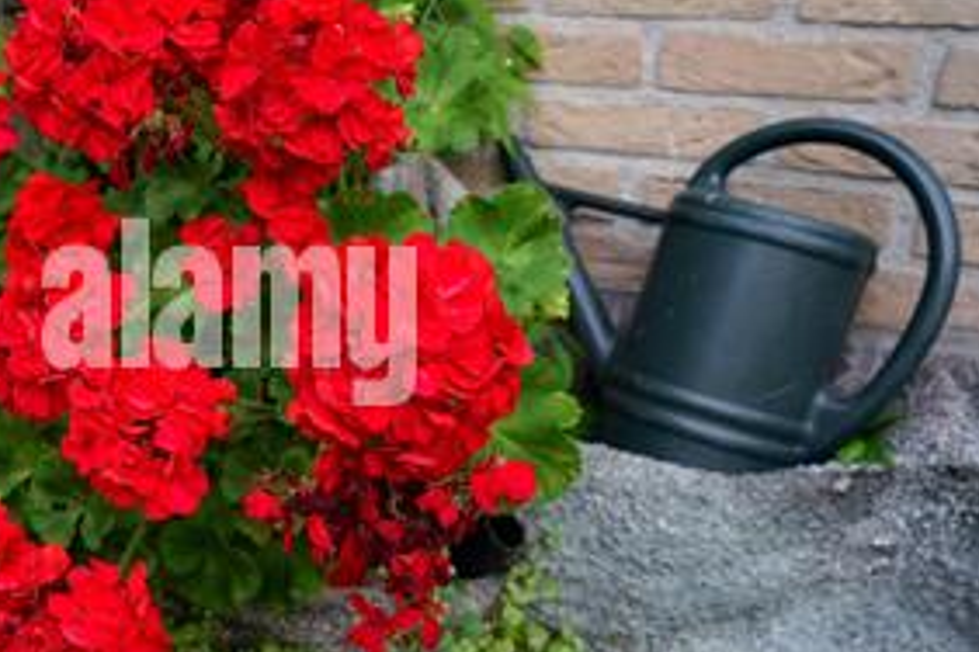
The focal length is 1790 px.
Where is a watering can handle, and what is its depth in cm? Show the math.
Position in the image: (939, 258)
Opposite edges: (831, 119), (897, 393)
Size in pixels = sqrt((897 - 831)^2 + (393 - 119)^2) = 282 px
Physical size ≈ 19.2 cm
Depth = focal length * physical size / size in pixels = 1790 * 19.2 / 282 = 121.9 cm
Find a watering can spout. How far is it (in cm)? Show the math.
Position in the image: (581, 279)
Opposite edges: (515, 140), (609, 358)
Size in pixels = sqrt((609 - 515)^2 + (358 - 140)^2) = 237 px
Physical size ≈ 18.0 cm
Depth = focal length * physical size / size in pixels = 1790 * 18.0 / 237 = 135.9 cm
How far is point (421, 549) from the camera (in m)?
1.026
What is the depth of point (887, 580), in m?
1.208
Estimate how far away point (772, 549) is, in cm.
121.3
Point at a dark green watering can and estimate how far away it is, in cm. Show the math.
Position in the image: (755, 313)
Opposite edges: (598, 417), (946, 192)
Size in pixels = sqrt((946 - 598)^2 + (417 - 192)^2) = 414 px
Physical size ≈ 29.4 cm
Depth = focal length * physical size / size in pixels = 1790 * 29.4 / 414 = 127.1 cm
